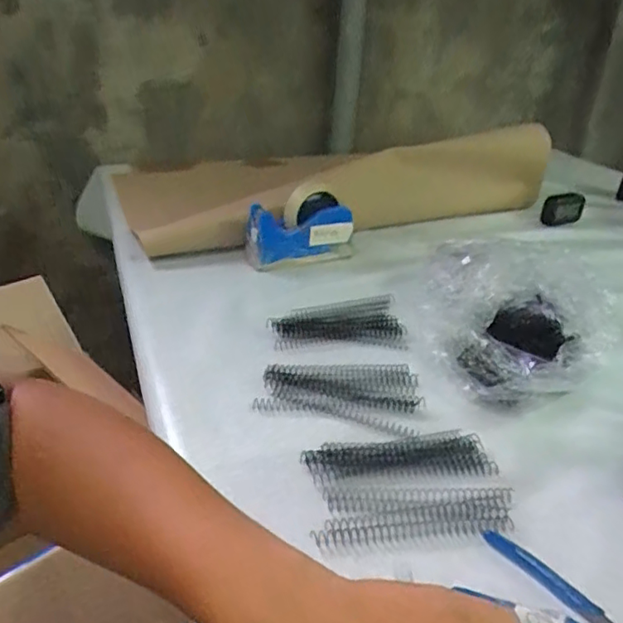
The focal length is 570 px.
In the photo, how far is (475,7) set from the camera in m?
1.419

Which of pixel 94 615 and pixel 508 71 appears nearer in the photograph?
pixel 94 615

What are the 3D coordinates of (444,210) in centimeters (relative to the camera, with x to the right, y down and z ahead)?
(24.0, -18.3, 102.6)

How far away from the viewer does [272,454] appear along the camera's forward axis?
0.519 meters

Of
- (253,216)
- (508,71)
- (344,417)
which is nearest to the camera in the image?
(344,417)

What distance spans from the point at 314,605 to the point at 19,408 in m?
0.182

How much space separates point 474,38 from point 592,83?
41.9 centimetres

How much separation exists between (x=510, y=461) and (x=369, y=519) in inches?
6.10

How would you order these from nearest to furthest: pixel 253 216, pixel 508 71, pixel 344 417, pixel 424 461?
pixel 424 461
pixel 344 417
pixel 253 216
pixel 508 71

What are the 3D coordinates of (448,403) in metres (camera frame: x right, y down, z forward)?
(0.140, 0.094, 0.582)

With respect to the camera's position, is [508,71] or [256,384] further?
[508,71]

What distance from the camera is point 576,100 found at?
5.390 feet

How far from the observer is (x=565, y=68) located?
1.593 m

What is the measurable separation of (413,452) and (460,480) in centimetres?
4.7

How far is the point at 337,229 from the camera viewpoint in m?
0.856

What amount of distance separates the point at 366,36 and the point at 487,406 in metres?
1.086

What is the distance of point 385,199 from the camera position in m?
0.953

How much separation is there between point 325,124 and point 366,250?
0.908 metres

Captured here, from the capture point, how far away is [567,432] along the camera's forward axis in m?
0.576

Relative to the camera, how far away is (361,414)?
0.572m

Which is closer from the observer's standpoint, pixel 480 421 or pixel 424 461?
pixel 424 461

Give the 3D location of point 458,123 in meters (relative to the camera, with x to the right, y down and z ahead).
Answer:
(0.414, -0.528, 1.598)

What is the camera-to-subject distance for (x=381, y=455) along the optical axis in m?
0.514
